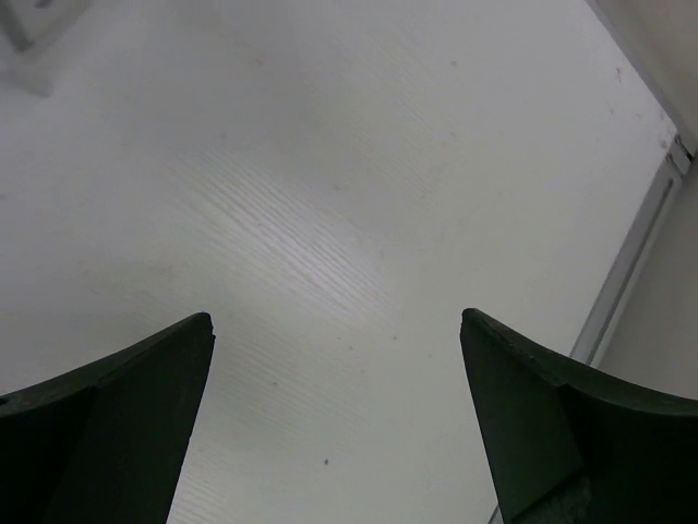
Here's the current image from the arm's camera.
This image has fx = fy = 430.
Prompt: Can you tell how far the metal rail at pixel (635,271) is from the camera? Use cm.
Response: about 47.9 centimetres

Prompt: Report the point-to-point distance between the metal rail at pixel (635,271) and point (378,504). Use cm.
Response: about 37.6 centimetres

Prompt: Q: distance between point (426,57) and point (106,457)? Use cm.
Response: about 35.6 centimetres

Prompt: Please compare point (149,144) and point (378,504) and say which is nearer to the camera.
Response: point (149,144)

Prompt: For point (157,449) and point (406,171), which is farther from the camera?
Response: point (406,171)

